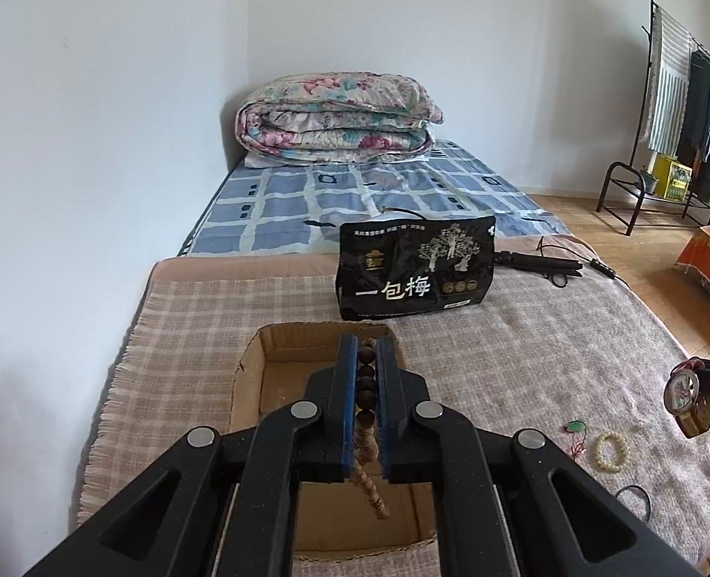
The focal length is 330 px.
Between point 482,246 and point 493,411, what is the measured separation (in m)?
0.240

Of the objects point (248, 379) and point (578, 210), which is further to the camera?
point (578, 210)

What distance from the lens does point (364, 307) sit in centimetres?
46.9

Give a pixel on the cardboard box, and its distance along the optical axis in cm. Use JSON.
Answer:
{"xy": [250, 395], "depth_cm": 34.0}

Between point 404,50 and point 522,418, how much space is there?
1592mm

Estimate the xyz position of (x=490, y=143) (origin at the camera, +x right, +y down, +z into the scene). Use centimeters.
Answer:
(76.3, -80.1, 161.9)

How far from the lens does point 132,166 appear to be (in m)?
0.442

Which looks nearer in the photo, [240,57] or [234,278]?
[234,278]

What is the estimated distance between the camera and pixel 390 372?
0.100m

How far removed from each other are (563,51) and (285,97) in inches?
64.98

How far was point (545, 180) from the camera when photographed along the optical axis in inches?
70.73

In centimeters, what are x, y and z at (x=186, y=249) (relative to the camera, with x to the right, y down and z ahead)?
(-37.7, -8.2, 67.2)

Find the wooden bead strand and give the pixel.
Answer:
(365, 388)

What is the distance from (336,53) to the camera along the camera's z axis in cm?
125.8

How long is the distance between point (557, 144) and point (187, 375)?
2176 millimetres

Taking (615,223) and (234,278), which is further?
(615,223)

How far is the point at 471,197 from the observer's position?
91.2cm

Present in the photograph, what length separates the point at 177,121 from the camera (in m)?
0.603

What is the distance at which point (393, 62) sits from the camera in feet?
4.295
